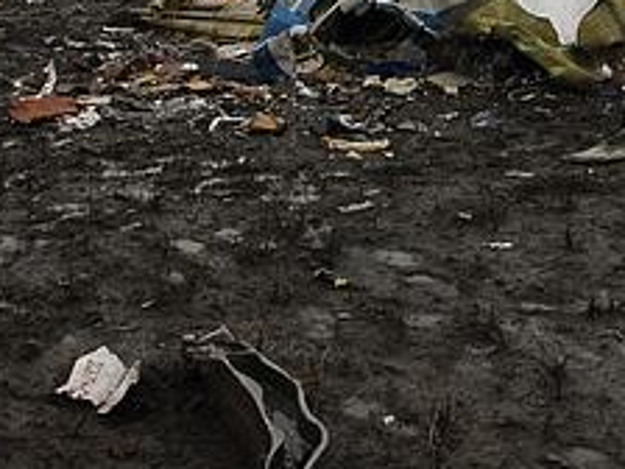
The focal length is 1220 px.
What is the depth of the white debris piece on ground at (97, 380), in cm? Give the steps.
Edge pixels: (72, 364), (129, 391)
Actual size: about 15.9 cm
Apparent size = sqrt((129 - 72)^2 + (391 - 364)^2) = 63 px
Depth = focal length * actual size / apparent size = 1220 * 15.9 / 63 = 307.9 cm
